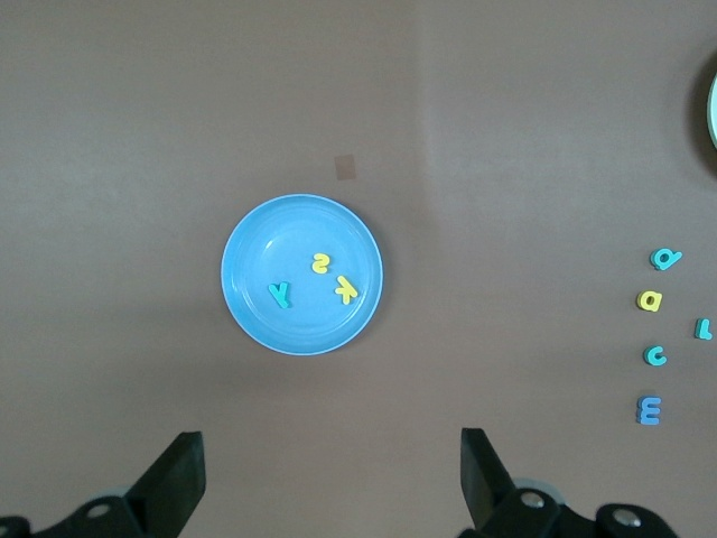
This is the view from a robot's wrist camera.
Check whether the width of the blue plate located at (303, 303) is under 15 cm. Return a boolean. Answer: False
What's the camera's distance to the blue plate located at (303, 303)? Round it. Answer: The distance between the camera and the blue plate located at (303, 303) comes out to 55 cm.
